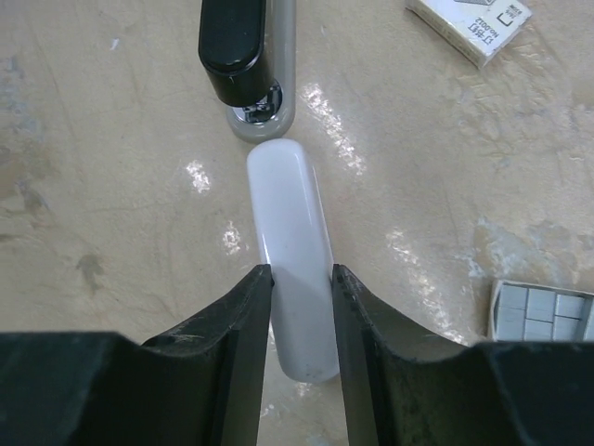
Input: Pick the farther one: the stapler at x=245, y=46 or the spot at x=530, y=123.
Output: Probably the spot at x=530, y=123.
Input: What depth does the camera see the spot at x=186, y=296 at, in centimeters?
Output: Estimated at 19.7 centimeters.
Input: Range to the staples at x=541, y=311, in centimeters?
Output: 16.9 centimeters or so.
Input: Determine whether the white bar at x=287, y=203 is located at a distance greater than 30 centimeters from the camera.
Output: no
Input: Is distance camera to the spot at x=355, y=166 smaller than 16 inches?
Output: yes
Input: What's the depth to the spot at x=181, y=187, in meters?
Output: Its depth is about 0.202 meters.
